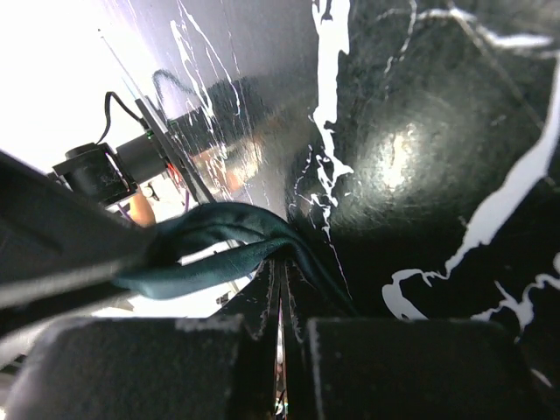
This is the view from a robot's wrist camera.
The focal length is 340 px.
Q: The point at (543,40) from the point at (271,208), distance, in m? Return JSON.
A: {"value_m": 0.125}
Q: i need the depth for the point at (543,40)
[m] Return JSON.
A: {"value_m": 0.030}
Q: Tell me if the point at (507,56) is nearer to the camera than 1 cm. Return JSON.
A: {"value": false}
